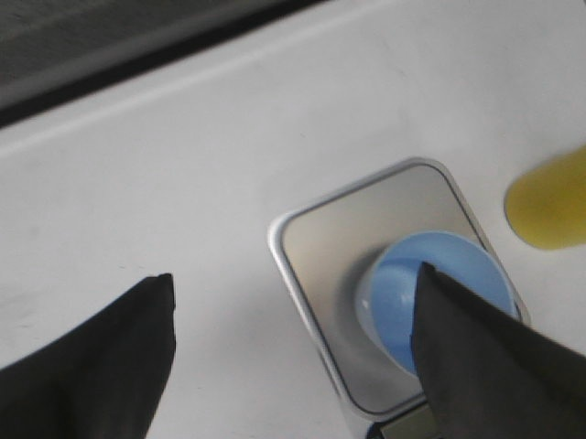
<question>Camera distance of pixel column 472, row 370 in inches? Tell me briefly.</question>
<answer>Depth: 3.3 inches.</answer>
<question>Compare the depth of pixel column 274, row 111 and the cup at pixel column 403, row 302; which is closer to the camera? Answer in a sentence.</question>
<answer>The cup at pixel column 403, row 302 is closer.</answer>
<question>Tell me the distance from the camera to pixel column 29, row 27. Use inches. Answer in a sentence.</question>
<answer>I'd estimate 10.3 inches.</answer>
